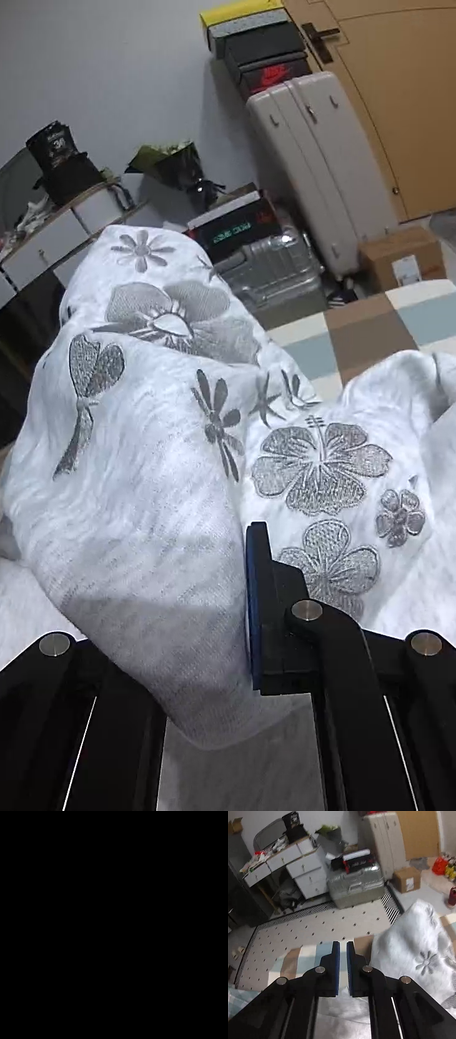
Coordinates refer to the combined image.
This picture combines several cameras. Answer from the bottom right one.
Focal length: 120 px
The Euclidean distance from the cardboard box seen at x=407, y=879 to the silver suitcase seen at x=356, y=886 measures 480 millimeters.
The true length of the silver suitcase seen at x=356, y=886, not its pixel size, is 477 millimeters.
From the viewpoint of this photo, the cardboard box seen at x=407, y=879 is 976 millimeters away.
